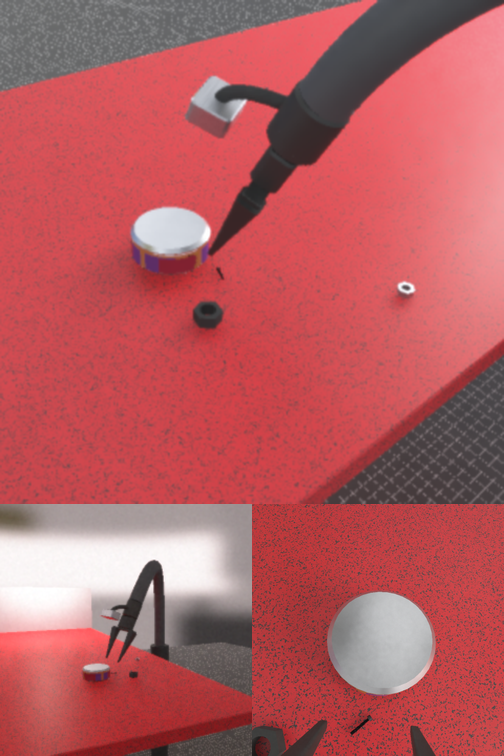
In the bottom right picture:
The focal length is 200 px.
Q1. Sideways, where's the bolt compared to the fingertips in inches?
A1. left by 0.4 inches

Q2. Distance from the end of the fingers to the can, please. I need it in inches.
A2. 2.3 inches

